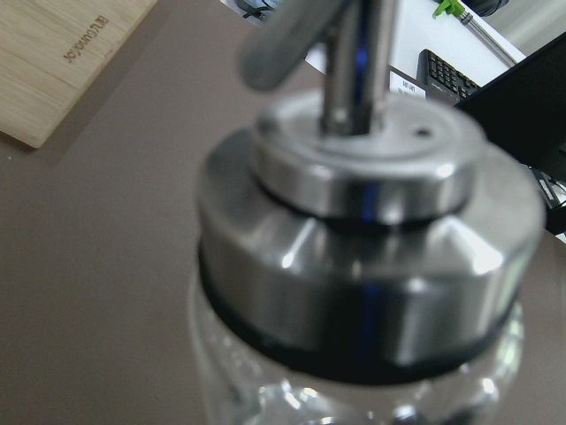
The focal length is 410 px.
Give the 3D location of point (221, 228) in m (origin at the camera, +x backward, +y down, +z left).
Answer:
(-0.291, 0.013, 0.044)

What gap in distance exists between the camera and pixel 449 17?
101.2 cm

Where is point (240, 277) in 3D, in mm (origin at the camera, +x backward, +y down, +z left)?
(-265, 43, 28)

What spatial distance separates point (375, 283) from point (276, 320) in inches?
2.55

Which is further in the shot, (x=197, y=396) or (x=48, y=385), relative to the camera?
(x=197, y=396)

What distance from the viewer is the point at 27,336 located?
0.301 metres

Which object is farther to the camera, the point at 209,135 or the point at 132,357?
the point at 209,135

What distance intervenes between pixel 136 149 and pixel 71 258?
0.394ft

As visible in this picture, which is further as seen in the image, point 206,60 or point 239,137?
point 206,60

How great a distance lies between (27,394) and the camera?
0.288 meters

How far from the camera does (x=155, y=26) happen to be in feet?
1.497

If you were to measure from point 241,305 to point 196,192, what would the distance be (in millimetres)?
165

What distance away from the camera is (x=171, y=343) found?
1.129 feet

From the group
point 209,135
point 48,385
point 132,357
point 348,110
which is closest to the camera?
point 348,110

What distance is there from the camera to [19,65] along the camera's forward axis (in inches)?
13.88

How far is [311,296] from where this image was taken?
0.240 meters

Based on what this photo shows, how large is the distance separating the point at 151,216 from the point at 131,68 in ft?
0.534

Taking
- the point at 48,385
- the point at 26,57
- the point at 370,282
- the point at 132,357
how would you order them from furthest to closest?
the point at 26,57 > the point at 132,357 > the point at 48,385 > the point at 370,282

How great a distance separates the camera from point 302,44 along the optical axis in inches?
8.08

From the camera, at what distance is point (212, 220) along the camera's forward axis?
30.5 cm

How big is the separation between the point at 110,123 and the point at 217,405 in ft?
0.894

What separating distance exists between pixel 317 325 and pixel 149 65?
336 millimetres

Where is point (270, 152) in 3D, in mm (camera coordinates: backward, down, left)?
(-294, -42, 10)
